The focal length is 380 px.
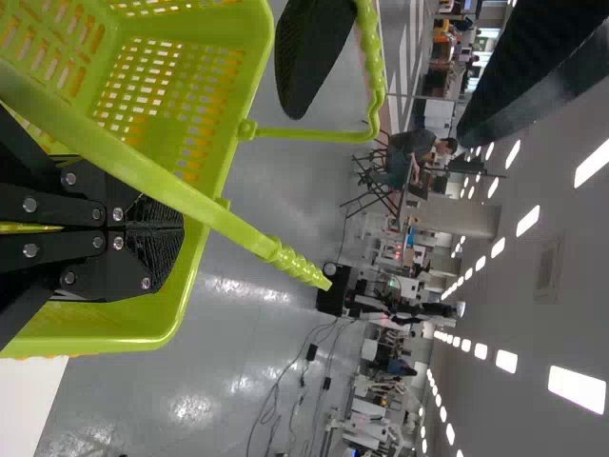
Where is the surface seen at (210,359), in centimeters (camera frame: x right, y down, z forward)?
(-60.1, 81.9, 229.4)

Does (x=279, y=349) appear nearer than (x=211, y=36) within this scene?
No

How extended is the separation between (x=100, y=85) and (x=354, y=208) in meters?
4.955

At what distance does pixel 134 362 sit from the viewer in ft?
5.432

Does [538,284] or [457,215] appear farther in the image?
[457,215]

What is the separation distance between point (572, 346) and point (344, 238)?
2782 mm

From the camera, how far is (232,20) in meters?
0.387

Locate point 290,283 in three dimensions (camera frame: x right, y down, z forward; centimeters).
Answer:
(-16.3, 51.7, 340.5)

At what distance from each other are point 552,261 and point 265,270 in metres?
3.982

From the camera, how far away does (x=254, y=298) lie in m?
2.734

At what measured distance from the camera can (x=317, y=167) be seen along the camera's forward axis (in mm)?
3509

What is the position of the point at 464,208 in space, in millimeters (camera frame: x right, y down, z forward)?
(3449, -384, 8268)

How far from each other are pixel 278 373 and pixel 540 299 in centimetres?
366.8

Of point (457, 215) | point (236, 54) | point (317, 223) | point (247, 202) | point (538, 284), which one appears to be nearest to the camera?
point (236, 54)

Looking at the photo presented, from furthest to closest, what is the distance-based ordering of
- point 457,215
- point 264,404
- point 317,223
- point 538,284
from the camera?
point 457,215 > point 538,284 > point 317,223 > point 264,404

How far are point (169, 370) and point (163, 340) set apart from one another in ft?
5.972

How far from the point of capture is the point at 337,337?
231.36 inches

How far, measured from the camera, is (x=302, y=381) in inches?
175.67

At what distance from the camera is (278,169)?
2.716m

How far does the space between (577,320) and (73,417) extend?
439.7 cm

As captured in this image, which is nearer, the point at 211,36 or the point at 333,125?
the point at 211,36

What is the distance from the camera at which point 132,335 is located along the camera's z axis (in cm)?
30.0

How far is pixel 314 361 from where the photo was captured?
189.52 inches
